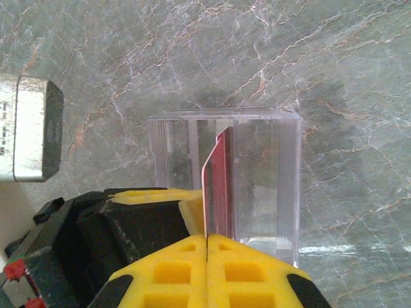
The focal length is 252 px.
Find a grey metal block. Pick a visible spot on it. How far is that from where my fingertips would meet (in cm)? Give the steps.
Where the fingertips would meet: at (209, 246), depth ≈ 9.3 cm
Grey metal block: at (32, 128), depth ≈ 9.9 cm
Ahead = object depth − fingertip depth = 9.9 − 9.3 = 0.6 cm
Right of the fingertips ≈ -7.0 cm
Down from the fingertips ≈ -4.4 cm
Distance = √(ahead² + right² + down²) = √(0.6² + (-7.0)² + (-4.4)²) = 8.3 cm
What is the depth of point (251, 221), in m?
0.202
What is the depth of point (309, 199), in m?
0.182
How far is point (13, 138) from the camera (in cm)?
9.6
